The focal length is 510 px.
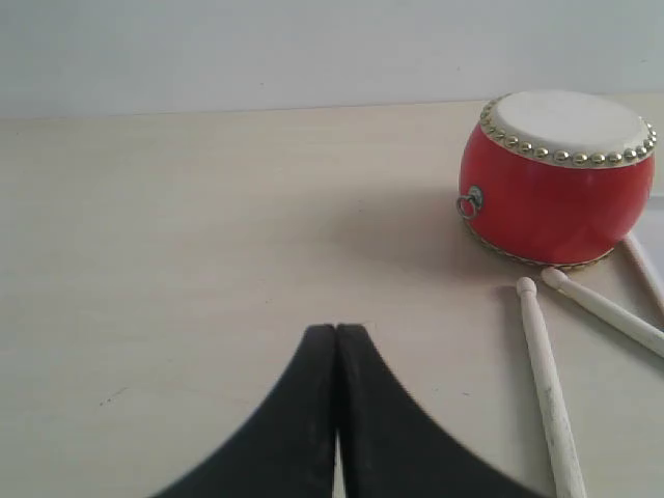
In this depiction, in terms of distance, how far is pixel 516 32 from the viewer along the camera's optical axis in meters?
0.632

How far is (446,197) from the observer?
47.8cm

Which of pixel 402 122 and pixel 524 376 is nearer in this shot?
pixel 524 376

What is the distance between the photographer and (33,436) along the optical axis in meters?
0.280

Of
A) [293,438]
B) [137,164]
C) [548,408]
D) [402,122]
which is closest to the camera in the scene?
[293,438]

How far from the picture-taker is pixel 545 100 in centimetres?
39.3

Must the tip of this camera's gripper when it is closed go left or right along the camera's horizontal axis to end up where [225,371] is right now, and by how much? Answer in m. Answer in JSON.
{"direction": "left", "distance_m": 0.065}

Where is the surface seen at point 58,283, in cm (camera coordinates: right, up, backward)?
(-20.0, -4.3, -38.0)

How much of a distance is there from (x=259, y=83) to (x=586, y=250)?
1.408 feet

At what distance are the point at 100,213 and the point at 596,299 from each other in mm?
405

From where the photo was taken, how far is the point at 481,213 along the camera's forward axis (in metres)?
0.382

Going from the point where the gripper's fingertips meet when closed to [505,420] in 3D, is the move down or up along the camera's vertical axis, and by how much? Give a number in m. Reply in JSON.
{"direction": "down", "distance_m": 0.076}

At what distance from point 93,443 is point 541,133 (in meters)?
0.330

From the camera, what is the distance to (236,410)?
11.46 inches

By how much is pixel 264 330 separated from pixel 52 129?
0.429 metres

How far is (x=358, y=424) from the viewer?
7.6 centimetres

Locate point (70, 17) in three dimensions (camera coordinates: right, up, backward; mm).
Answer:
(-288, 231, -572)

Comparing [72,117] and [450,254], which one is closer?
[450,254]

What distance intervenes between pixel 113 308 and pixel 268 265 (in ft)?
0.370

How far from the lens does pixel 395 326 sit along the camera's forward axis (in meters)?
0.342

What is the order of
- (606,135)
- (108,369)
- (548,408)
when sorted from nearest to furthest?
(548,408)
(108,369)
(606,135)

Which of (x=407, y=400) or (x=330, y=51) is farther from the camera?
(x=330, y=51)

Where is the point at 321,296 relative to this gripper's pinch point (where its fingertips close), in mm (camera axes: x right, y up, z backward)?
(-8, -19, -248)

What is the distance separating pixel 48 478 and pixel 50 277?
0.168m

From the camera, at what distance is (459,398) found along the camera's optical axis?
0.296 meters

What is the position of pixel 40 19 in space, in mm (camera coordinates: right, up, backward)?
(-320, 229, -570)

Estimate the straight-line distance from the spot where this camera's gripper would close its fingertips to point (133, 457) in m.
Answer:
0.203
